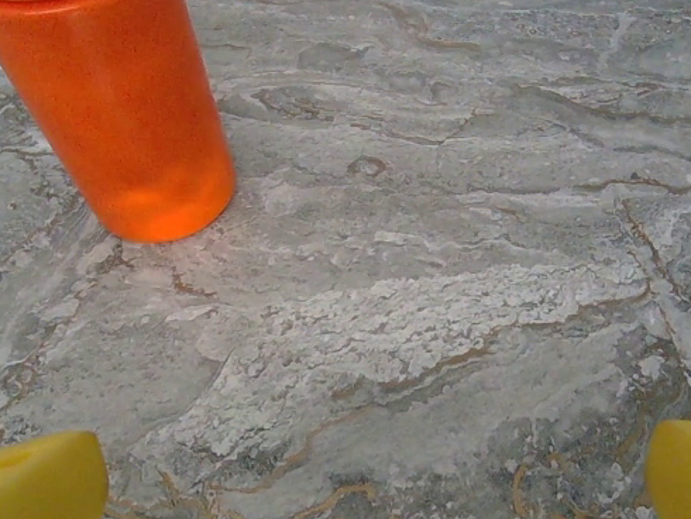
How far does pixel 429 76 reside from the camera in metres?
0.248

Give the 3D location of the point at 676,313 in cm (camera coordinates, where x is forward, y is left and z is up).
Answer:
(16.9, -10.5, -1.7)

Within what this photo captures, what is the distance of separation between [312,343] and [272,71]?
144mm

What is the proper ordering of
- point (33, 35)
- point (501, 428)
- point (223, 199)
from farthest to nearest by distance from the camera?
point (223, 199), point (501, 428), point (33, 35)

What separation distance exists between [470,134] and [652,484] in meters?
0.159

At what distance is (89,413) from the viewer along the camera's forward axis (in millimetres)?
163

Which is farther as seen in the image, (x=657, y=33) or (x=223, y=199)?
(x=657, y=33)

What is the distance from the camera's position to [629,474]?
0.468 feet

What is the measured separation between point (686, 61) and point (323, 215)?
18.8 centimetres

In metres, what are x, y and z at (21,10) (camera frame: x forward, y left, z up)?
(0.128, 0.074, 0.057)

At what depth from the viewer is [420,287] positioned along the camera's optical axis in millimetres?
181

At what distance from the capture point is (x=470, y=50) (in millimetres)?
259

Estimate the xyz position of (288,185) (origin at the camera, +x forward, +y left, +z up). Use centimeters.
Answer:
(21.2, 2.2, 2.9)

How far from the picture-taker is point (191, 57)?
0.162 metres

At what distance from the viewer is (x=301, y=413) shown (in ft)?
0.521

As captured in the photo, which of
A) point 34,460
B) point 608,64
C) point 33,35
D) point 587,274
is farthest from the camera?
point 608,64

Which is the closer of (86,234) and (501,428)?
(501,428)

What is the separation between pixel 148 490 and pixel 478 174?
0.501ft

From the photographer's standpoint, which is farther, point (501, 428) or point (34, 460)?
point (501, 428)

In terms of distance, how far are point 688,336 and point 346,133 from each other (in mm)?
145

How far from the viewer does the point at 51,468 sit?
8.3 cm

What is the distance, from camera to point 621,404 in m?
0.154

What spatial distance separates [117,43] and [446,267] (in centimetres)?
11.7
